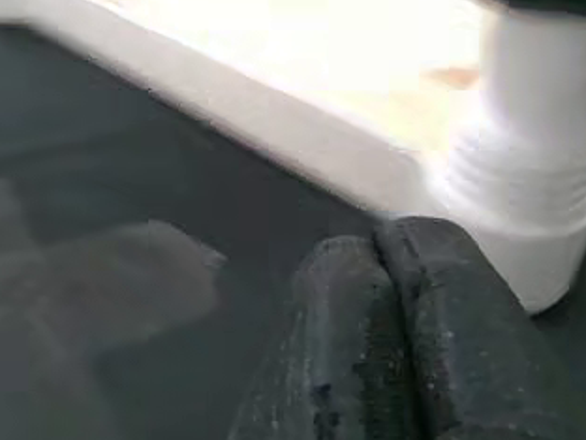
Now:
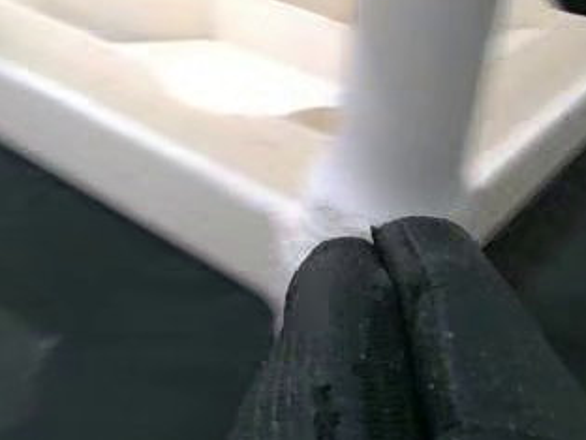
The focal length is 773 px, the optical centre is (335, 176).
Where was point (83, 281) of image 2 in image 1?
[243, 208]
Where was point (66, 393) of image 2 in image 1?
[238, 296]
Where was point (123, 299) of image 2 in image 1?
[278, 225]
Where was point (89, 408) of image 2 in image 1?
[259, 309]
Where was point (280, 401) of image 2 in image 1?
on the gripper
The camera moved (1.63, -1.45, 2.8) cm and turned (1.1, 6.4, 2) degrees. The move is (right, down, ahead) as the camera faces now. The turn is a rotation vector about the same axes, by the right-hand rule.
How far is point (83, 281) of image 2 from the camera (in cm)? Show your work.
Same point in image 1: (243, 208)
Lens distortion: small
Corrected for the turn = (243, 208) rotated by (-1.1, -6.4, -2) degrees = (155, 228)
Shift in x = 155 − 83 = 72 px
Pixels from centre = 155 − 335 = -180 px
Depth = (focal length × move right − pixels from centre × move ahead) ÷ shift = (773 × 1.63 − (-180) × 2.8) ÷ 72 = (1259.99 − (-504)) ÷ 72 = 1763.99 ÷ 72 = 24.5 cm
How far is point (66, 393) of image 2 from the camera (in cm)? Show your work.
Same point in image 1: (238, 296)
Lens distortion: small
Corrected for the turn = (238, 296) rotated by (-1.1, -6.4, -2) degrees = (153, 319)
Shift in x = 153 − 66 = 87 px
Pixels from centre = 153 − 335 = -182 px
Depth = (focal length × move right − pixels from centre × move ahead) ÷ shift = (773 × 1.63 − (-182) × 2.8) ÷ 87 = (1259.99 − (-509.6)) ÷ 87 = 1769.59 ÷ 87 = 20.3 cm
